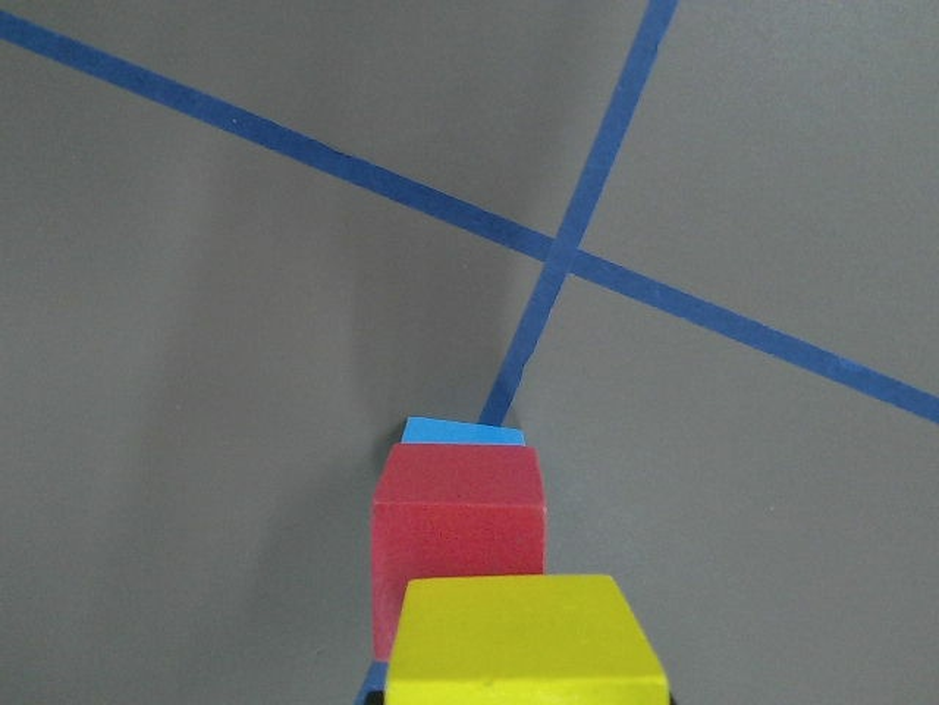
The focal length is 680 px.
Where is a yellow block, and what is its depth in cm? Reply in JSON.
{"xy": [506, 639], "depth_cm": 14.7}
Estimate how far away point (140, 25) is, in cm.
25.4
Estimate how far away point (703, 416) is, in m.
0.283
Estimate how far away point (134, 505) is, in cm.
29.3
